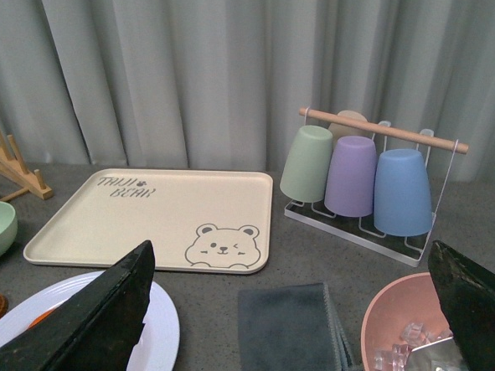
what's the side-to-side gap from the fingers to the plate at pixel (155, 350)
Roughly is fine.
0.12 m to the left to line up with the plate at pixel (155, 350).
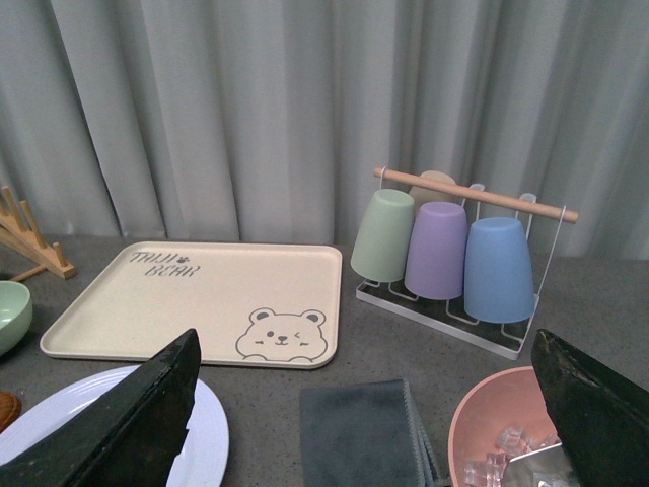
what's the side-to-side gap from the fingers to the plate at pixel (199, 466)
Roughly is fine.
0.12 m to the left to line up with the plate at pixel (199, 466).
